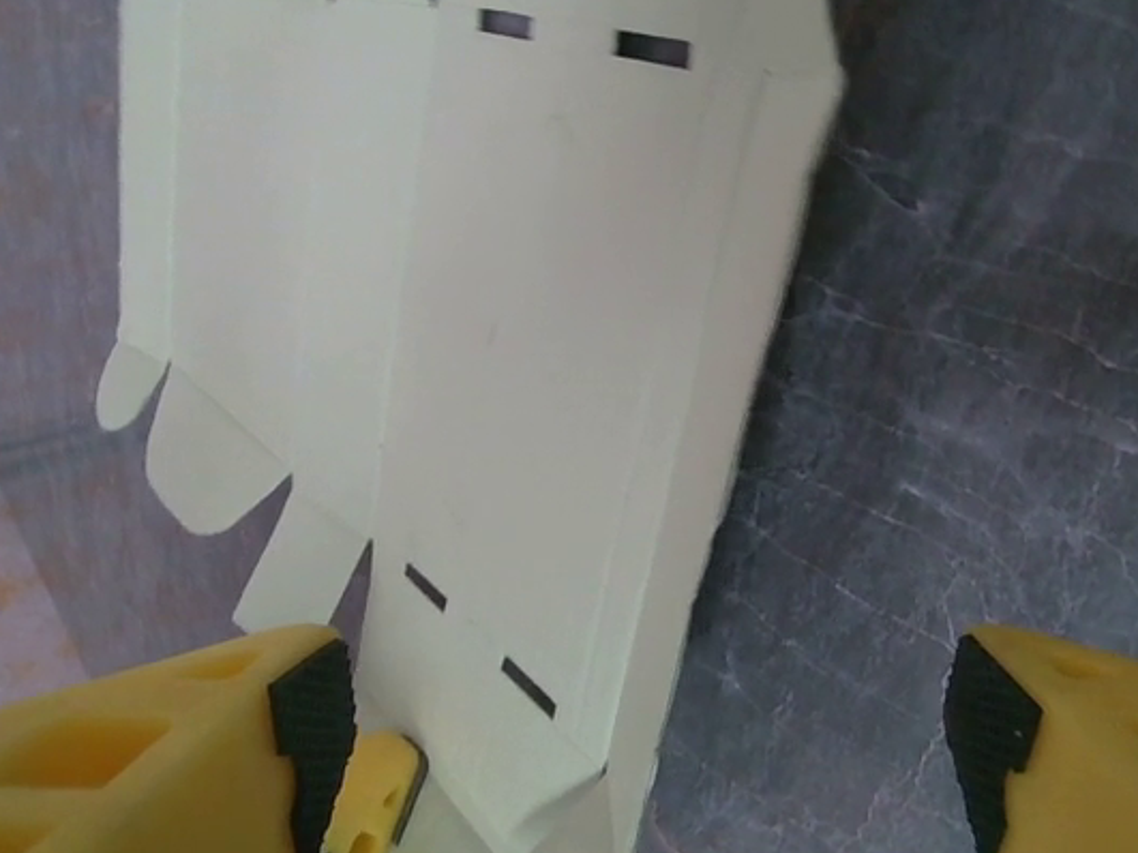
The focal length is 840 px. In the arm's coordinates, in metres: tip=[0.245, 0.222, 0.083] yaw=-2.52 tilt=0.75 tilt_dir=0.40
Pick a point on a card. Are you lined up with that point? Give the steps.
Card: at (530, 311)
Going straight down, the gripper lands at: (923, 459)
Offset right in the image ≈ -0.091 m
Offset up in the image ≈ 0.012 m
Image right, in the arm's axes = (cos(yaw), sin(yaw)) = (cos(-2.52), sin(-2.52)) = (-0.813, -0.582)
Image up, in the arm's axes = (-sin(yaw), cos(yaw)) = (0.582, -0.813)
Move = offset right × image right + offset up × image up = -0.091 × (-0.813, -0.582) + 0.012 × (0.582, -0.813) = (0.081, 0.043) m
Target = tip + move = (0.245, 0.222) + (0.081, 0.043) = (0.326, 0.265) m
Distance to move = √(0.081² + 0.043²) = 0.092 m
Lined up (within 0.02 m)? 0.092 ≥ 0.02, so no
